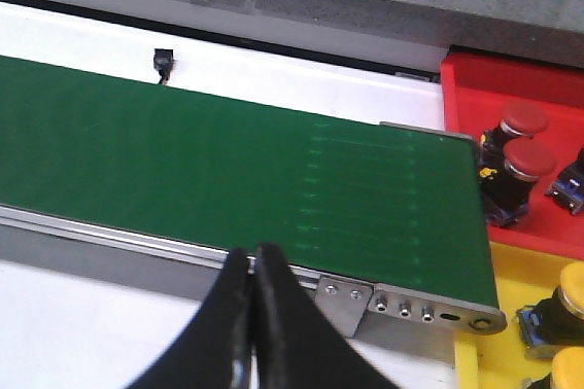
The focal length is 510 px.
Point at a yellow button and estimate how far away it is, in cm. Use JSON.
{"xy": [574, 272], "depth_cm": 32.1}
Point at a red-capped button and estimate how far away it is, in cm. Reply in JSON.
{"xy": [529, 156], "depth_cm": 39.1}
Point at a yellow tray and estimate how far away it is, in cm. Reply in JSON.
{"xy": [493, 365], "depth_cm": 35.4}
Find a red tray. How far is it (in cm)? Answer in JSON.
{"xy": [479, 82], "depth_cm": 56.5}
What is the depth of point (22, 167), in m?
0.363
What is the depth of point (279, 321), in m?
0.081
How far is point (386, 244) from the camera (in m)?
0.337
